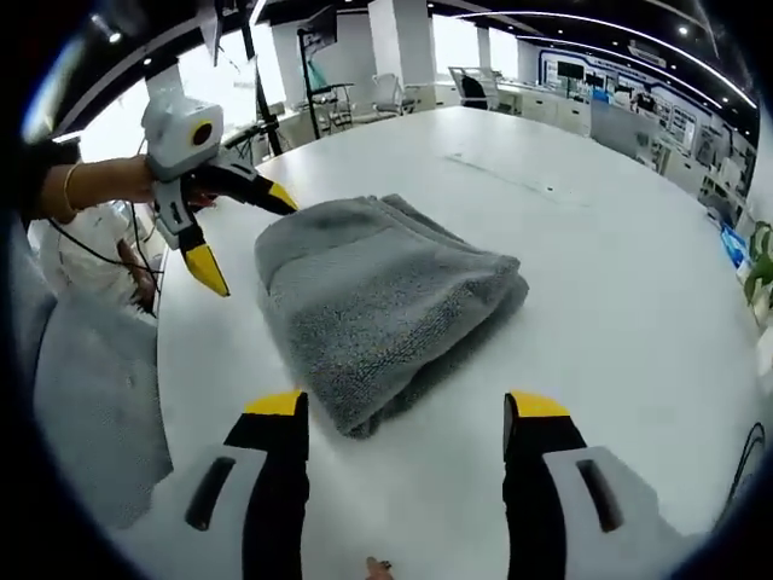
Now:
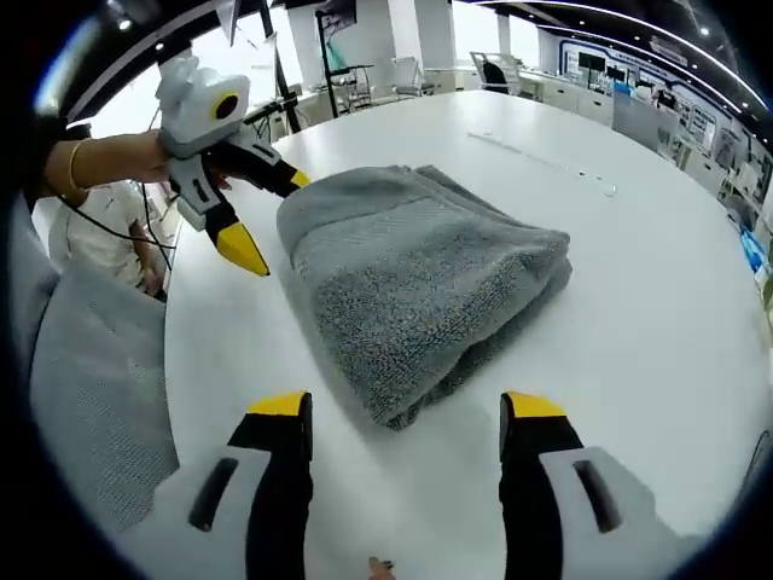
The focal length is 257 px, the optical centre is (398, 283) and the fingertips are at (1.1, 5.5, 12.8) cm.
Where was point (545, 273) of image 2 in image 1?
[494, 297]
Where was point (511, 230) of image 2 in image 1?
[465, 257]
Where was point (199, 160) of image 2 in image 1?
[179, 183]
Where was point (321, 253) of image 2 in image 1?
[293, 285]
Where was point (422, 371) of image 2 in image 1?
[375, 389]
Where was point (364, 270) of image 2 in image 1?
[328, 300]
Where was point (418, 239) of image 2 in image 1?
[378, 270]
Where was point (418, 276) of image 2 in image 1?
[375, 305]
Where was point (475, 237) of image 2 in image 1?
[430, 265]
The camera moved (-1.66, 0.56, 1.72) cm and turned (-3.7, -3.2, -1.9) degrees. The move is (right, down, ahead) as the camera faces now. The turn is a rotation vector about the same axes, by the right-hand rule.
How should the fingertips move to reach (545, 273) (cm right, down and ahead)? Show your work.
Match in image 1: (494, 297)
Lens distortion: too large to triangulate
Estimated depth ~ 13.9 cm
Right of the camera ~ 9.0 cm
Down from the camera ~ -0.6 cm
Offset = (right, down, depth) - fingertips = (9.0, -0.6, 13.9) - (1.1, 5.5, 12.8) = (7.9, -6.1, 1.1) cm
Between the fingers? no
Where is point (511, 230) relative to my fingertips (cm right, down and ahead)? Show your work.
Match in image 1: (465, 257)
Lens distortion: too large to triangulate
Estimated depth ~ 16.3 cm
Right of the camera ~ 7.9 cm
Down from the camera ~ -3.7 cm
Offset = (right, down, depth) - fingertips = (7.9, -3.7, 16.3) - (1.1, 5.5, 12.8) = (6.8, -9.2, 3.5) cm
Between the fingers? no
